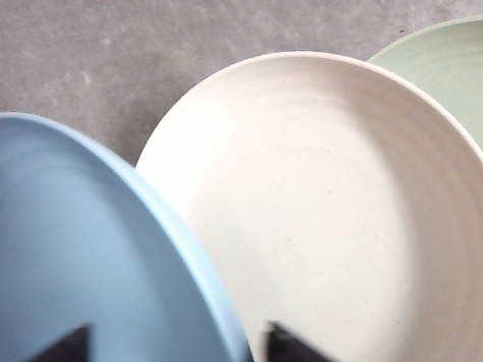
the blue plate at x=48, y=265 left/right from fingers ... Left: 52 mm
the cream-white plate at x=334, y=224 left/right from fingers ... Right: 77 mm
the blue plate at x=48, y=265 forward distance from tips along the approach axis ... 55 mm
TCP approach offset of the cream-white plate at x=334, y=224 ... 104 mm
